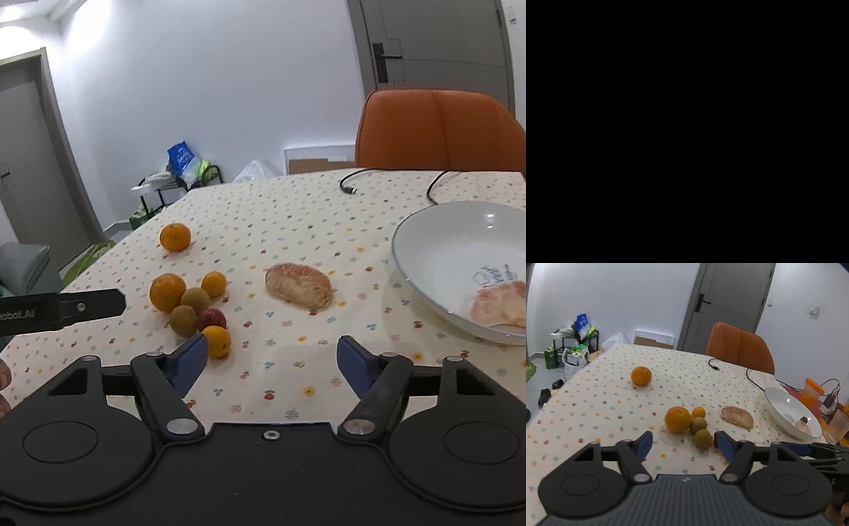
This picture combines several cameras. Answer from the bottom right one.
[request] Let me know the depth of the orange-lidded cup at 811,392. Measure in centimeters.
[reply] 43.4
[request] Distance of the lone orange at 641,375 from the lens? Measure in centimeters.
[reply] 28.2
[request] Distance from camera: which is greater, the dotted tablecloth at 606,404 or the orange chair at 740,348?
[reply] orange chair
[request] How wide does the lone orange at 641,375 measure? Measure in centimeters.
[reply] 4.2
